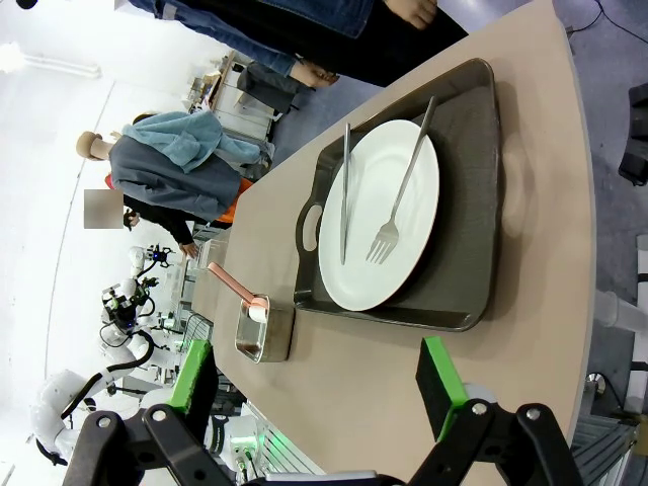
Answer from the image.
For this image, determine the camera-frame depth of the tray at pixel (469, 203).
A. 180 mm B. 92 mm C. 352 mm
C
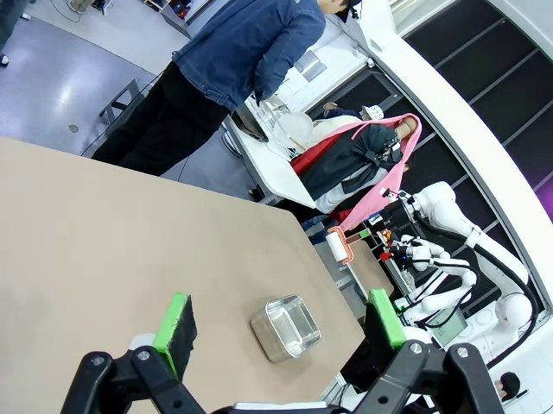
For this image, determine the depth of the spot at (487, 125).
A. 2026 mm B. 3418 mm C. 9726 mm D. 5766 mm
B
